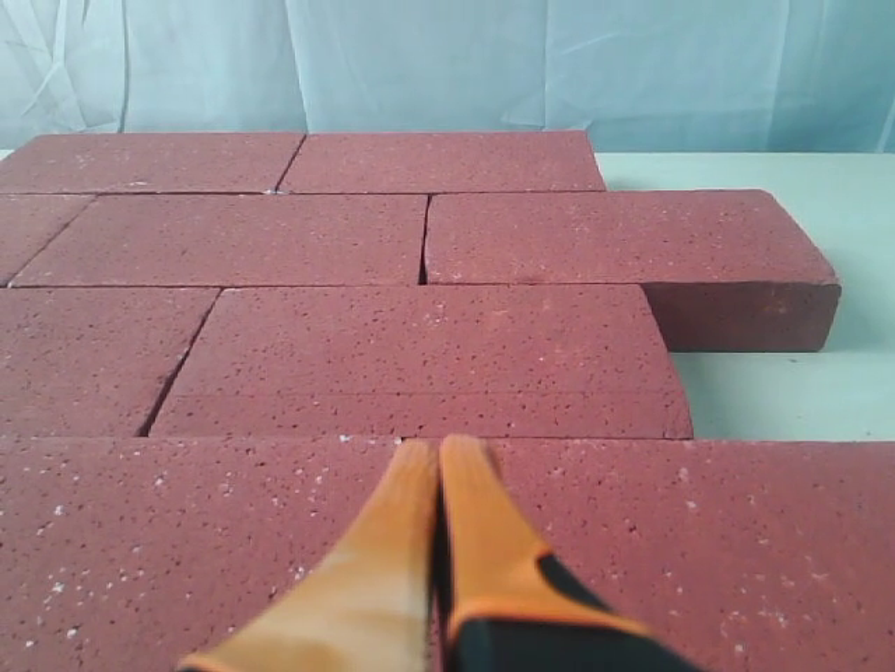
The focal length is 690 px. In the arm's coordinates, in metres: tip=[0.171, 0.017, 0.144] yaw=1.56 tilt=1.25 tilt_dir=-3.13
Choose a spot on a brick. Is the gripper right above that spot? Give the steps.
Brick: pixel (699, 546)
Where the gripper would land: below the image
Offset right in the image ≈ 0.087 m
Offset up in the image ≈ 0.066 m
Image right, in the arm's axes = (cos(yaw), sin(yaw)) = (cos(1.56), sin(1.56)) = (0.011, 1.000)
Image up, in the arm's axes = (-sin(yaw), cos(yaw)) = (-1.000, 0.011)
Move = offset right * image right + offset up * image up = 0.087 * (0.011, 1.000) + 0.066 * (-1.000, 0.011) = (-0.065, 0.088) m
Target = tip + move = (0.171, 0.017) + (-0.065, 0.088) = (0.106, 0.105) m
Length of the move = sqrt((-0.065)^2 + 0.088^2) = 0.109 m
Lined up (within 0.02 m)? 0.109 >= 0.02, so no
